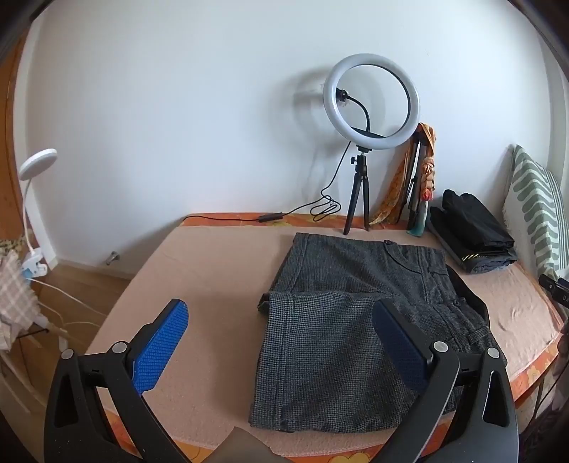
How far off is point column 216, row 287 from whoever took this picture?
Its depth is about 39 centimetres.
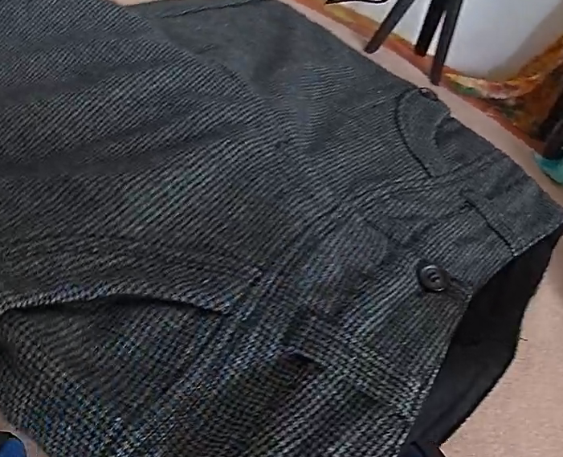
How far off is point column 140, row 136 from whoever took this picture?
Its depth is about 25 centimetres.
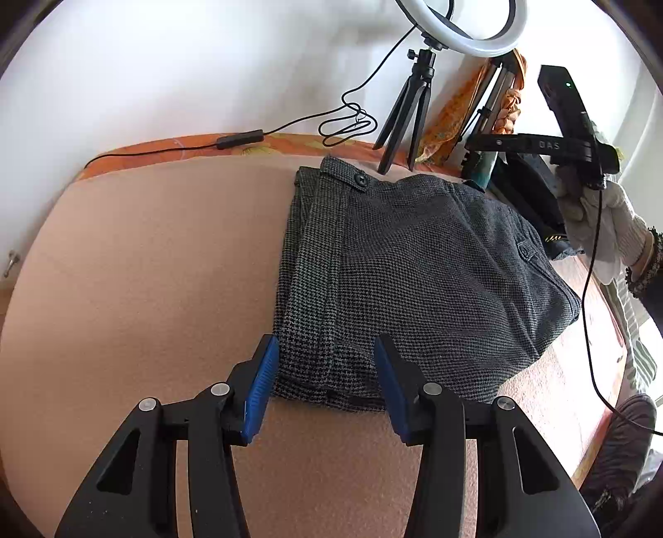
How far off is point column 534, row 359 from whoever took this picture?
Its depth is about 17 centimetres.
